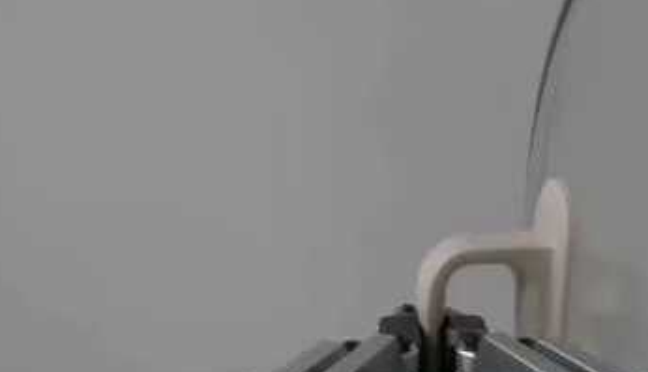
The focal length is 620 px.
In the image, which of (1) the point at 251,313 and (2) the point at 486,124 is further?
(1) the point at 251,313

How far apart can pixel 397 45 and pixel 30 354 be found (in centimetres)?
46.3

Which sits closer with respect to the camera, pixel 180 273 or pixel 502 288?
pixel 502 288

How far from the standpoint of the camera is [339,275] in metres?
0.57

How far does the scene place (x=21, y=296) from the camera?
2.055 ft

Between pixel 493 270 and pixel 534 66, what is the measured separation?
182 mm

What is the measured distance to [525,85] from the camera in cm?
50.6

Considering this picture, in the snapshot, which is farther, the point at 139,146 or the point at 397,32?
the point at 139,146

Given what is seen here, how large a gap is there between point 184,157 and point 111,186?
7.5 centimetres

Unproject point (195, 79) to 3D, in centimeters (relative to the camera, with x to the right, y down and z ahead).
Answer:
(-11.1, -9.4, 55.7)

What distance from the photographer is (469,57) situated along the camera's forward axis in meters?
0.51

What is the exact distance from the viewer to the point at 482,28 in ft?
1.66

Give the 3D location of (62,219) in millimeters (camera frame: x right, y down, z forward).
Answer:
(-241, 31, 604)

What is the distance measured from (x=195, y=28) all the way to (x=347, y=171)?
18.1 cm

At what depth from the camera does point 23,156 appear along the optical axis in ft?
1.96

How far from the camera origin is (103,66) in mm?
569

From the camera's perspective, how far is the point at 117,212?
1.948 ft
